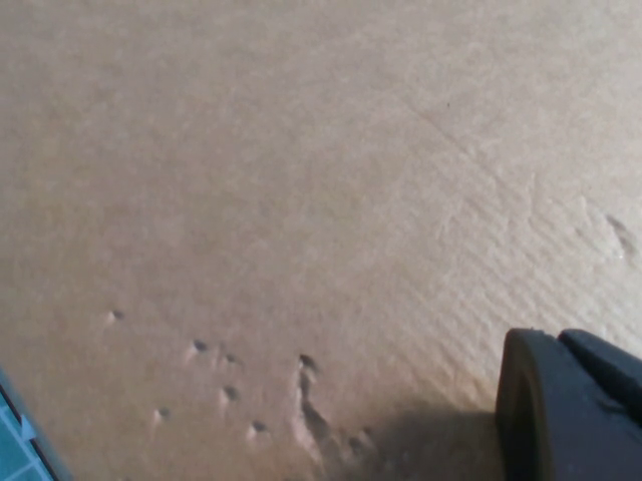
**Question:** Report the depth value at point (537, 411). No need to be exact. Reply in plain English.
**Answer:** Roughly 89 mm.

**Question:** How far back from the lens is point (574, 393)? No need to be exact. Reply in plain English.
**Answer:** Roughly 91 mm.

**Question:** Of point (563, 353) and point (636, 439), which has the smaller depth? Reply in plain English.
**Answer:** Point (636, 439) is closer to the camera.

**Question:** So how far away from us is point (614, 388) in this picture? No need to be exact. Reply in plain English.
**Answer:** Maybe 93 mm.

